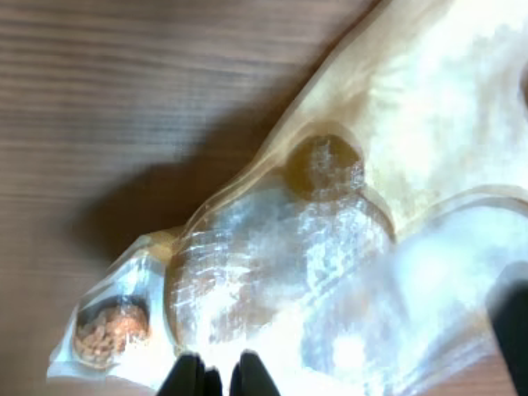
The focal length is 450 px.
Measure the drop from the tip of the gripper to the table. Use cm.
approx. 7.8 cm
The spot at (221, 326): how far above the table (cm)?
approx. 3.5 cm
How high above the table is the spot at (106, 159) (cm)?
approx. 0.0 cm
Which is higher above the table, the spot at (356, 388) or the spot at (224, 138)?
the spot at (356, 388)
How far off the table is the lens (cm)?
approx. 13.0 cm
